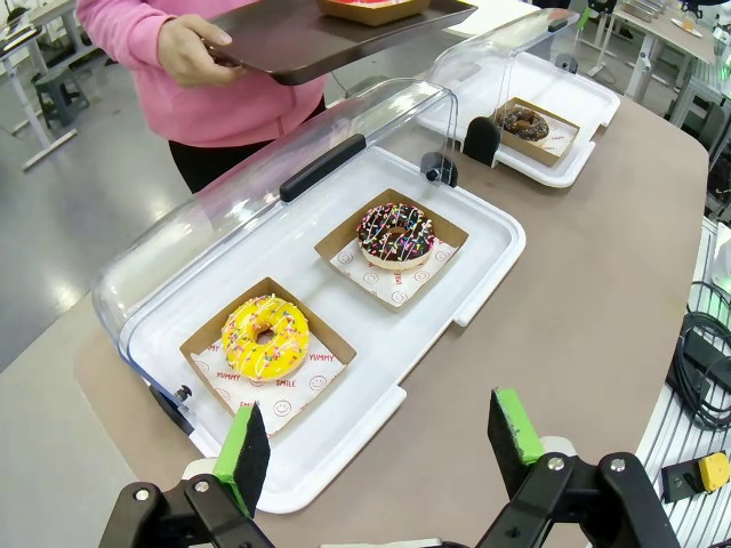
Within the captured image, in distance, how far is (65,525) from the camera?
94.5 cm

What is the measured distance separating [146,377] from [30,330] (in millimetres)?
1803

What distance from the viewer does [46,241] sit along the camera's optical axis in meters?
1.747

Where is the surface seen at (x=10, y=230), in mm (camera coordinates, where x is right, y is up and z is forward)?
(-2113, 299, 1802)

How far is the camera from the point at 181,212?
328 millimetres

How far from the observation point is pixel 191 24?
0.367 metres

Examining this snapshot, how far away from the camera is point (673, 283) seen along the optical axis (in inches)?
19.45

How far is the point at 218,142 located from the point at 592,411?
2.235 feet

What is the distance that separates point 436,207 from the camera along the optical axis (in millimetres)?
560

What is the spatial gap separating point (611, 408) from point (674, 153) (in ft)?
2.101

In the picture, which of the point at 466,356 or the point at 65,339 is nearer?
the point at 466,356

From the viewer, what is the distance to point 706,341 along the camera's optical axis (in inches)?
22.61

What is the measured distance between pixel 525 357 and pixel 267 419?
11.33 inches

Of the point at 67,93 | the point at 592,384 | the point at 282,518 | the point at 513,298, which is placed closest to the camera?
the point at 282,518

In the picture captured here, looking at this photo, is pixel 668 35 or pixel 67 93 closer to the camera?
pixel 668 35

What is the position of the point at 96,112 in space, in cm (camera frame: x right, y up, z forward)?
(-203.8, 127.4, 249.3)

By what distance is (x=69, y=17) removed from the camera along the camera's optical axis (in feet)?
8.377

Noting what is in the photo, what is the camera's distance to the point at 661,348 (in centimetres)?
43.6

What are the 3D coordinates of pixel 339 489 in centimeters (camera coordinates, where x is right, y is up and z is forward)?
(-2.4, -19.9, 36.0)

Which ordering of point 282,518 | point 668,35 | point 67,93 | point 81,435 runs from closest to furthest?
point 282,518, point 81,435, point 668,35, point 67,93

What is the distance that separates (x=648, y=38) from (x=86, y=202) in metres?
3.068

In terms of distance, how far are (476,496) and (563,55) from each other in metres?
0.913

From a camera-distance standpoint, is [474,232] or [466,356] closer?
[466,356]
